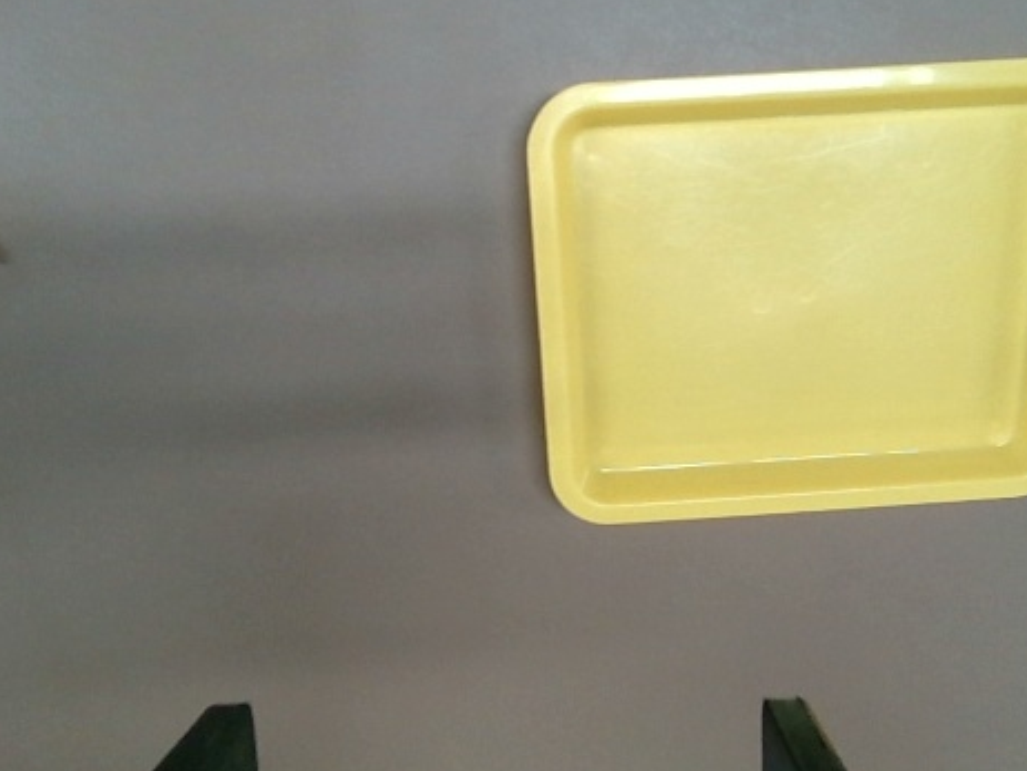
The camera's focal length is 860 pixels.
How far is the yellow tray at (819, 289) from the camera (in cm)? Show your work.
Physical size ≈ 26.5 cm
Opposite edges: (820, 72), (844, 509)
Size in the image = sqrt((844 - 820)^2 + (509 - 72)^2) = 438 px
Depth = focal length * physical size / size in the image = 860 * 26.5 / 438 = 52.0 cm
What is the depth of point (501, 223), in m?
0.511
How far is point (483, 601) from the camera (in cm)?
59.2
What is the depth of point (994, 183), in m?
0.514
